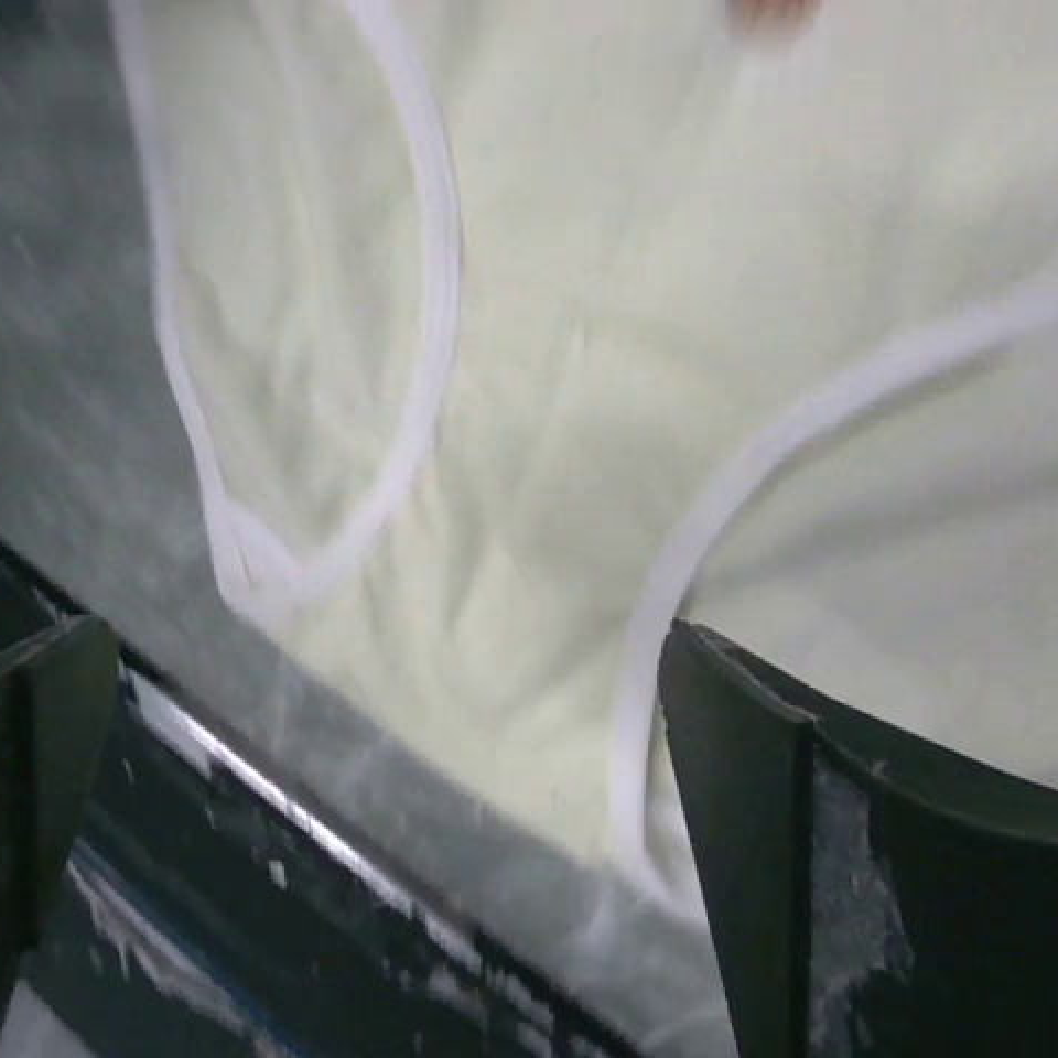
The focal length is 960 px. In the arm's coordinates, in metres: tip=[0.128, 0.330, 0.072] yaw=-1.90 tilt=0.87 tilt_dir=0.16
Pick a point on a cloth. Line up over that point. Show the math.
Cloth: at (843, 329)
Going straight down, the gripper lands at: (545, 578)
Error right in the image ≈ 0.057 m
Error up in the image ≈ 0.051 m
Image right, in the arm's axes = (cos(yaw), sin(yaw)) = (cos(-1.90), sin(-1.90)) = (-0.323, -0.946)
Image up, in the arm's axes = (-sin(yaw), cos(yaw)) = (0.946, -0.323)
Move = error right · image right + error up · image up = 0.057 · (-0.323, -0.946) + 0.051 · (0.946, -0.323) = (0.030, -0.070) m
Target = tip + move = (0.128, 0.330) + (0.030, -0.070) = (0.158, 0.260) m
Length of the move = √(0.030² + (-0.070)²) = 0.076 m
Lined up to begin with (within 0.02 m)? 0.076 ≥ 0.02, so no
